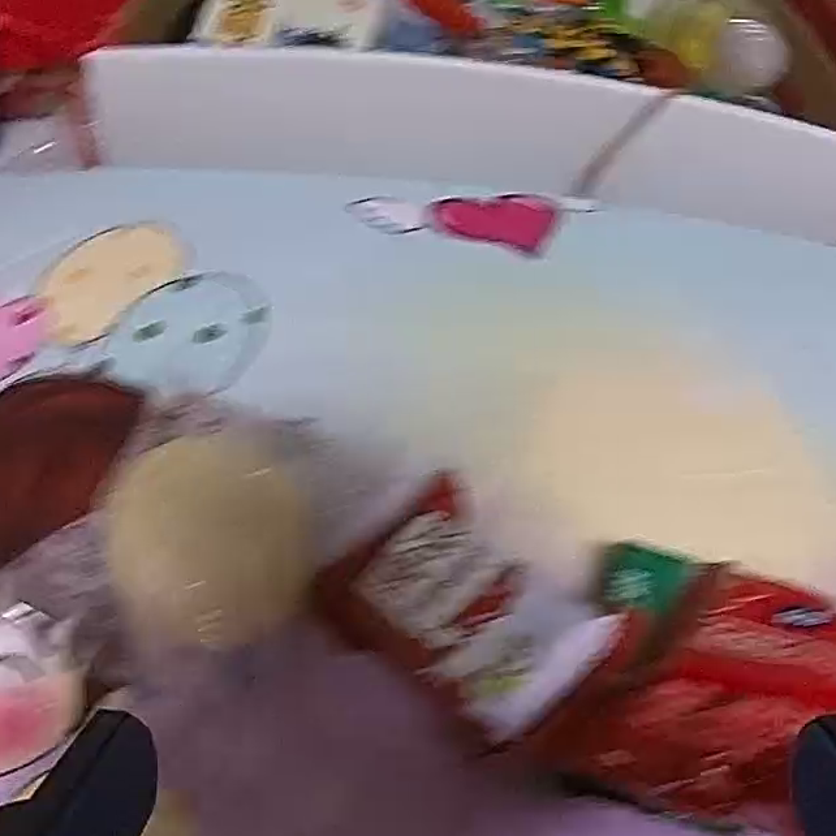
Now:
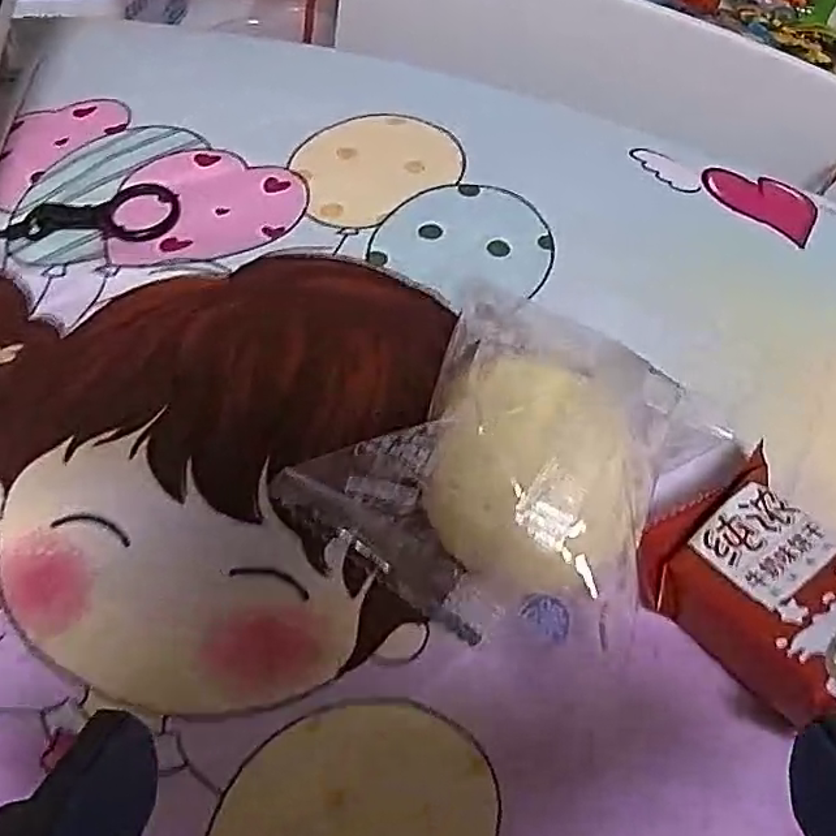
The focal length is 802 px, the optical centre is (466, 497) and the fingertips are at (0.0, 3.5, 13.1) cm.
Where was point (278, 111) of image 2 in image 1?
[32, 244]
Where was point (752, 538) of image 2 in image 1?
[415, 570]
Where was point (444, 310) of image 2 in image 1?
[146, 406]
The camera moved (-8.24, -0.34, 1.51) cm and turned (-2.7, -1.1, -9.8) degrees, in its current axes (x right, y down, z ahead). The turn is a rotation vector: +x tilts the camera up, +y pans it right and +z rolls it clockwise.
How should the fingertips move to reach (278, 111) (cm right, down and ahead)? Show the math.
Same point in image 1: (32, 244)
Lens distortion: too large to triangulate
Depth by eye ≈ 26.6 cm
Right of the camera ≈ -7.0 cm
Down from the camera ≈ -14.3 cm
Offset = (right, down, depth) - fingertips = (-7.0, -14.3, 26.6) - (0.0, 3.5, 13.1) = (-7.0, -17.8, 13.5) cm
Would closing now pinch that exact spot? no
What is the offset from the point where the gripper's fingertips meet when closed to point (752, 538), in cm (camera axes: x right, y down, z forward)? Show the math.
Same point in image 1: (415, 570)
Lens distortion: small
With the camera's turn undone = (415, 570) rotated by (2.7, 1.1, 9.8) degrees = (422, 524)
Shift in x = 422 - 752 = -330 px
Pixels from centre = 422 - 466 = -44 px
Depth = (focal length * move right - pixels from centre * move ahead) / shift = (802 * (-8.24) - (-44) * 1.51) / (-330) = (-6608.48 - (-66.44)) / (-330) = -6542.04 / (-330) = 19.8 cm
Right of the camera ≈ 7.4 cm
Down from the camera ≈ 1.1 cm
Offset = (right, down, depth) - fingertips = (7.4, 1.1, 19.8) - (0.0, 3.5, 13.1) = (7.4, -2.4, 6.7) cm
Would closing now pinch that exact spot? no
